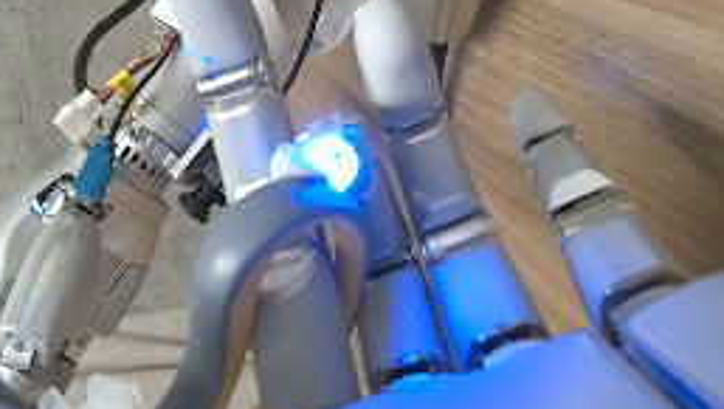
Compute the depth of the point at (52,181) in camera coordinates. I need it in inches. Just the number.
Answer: 12.0
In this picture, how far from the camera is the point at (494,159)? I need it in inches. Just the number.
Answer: 12.6
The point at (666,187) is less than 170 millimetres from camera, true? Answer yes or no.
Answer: no
